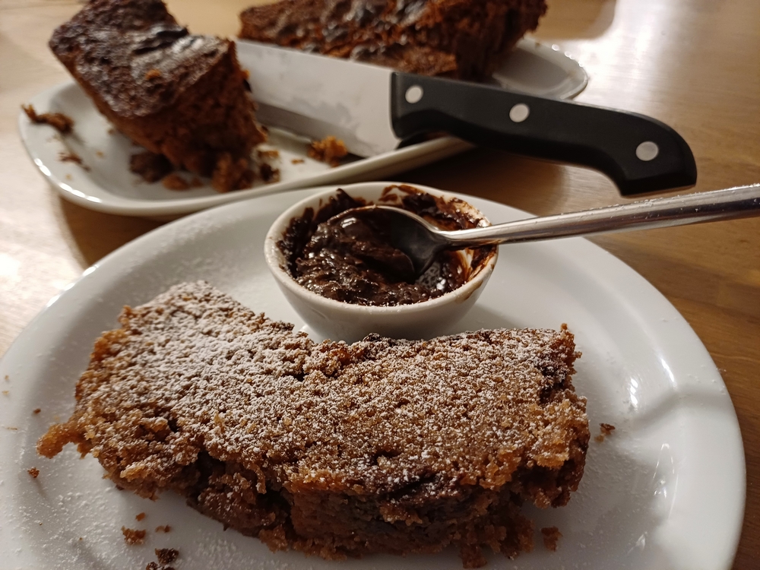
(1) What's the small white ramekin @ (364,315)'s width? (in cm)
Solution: I'd estimate 5.8 centimeters.
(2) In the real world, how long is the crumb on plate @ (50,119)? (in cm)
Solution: around 2.4 centimeters
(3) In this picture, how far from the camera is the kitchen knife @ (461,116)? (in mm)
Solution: Estimated at 265 millimeters.
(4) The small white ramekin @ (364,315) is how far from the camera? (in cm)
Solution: Roughly 18.8 centimeters.
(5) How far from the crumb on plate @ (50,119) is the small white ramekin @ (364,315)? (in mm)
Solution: I get 201 millimeters.
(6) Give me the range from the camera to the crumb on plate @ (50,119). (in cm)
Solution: Depth: 30.7 centimeters.
